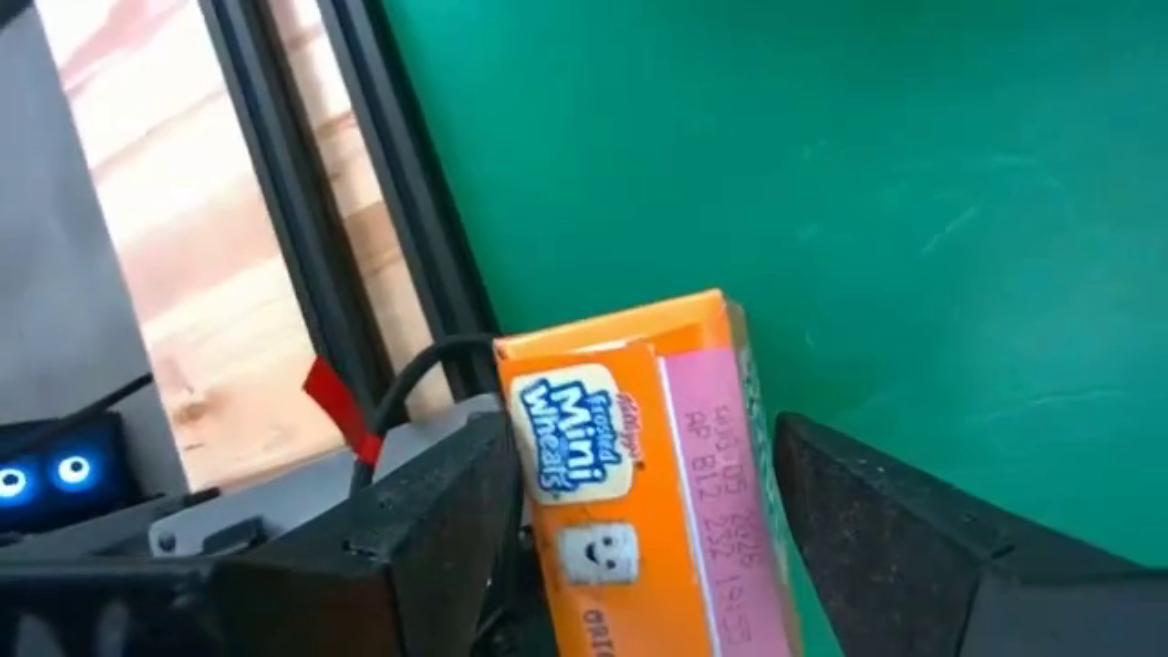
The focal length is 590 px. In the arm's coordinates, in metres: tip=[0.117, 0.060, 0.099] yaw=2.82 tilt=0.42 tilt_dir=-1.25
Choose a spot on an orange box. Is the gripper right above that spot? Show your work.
Orange box: pixel (630, 384)
Spot straight below the gripper: (643, 437)
Error right in the image ≈ 0.001 m
Error up in the image ≈ 0.011 m
Image right, in the arm's axes = (cos(yaw), sin(yaw)) = (cos(2.82), sin(2.82)) = (-0.949, 0.316)
Image up, in the arm's axes = (-sin(yaw), cos(yaw)) = (-0.316, -0.949)
Move = error right × image right + error up × image up = 0.001 × (-0.949, 0.316) + 0.011 × (-0.316, -0.949) = (-0.004, -0.010) m
Target = tip + move = (0.117, 0.060) + (-0.004, -0.010) = (0.113, 0.050) m
Distance to move = √((-0.004)² + (-0.010)²) = 0.011 m
Lined up (within 0.02 m)? 0.011 < 0.02, so yes
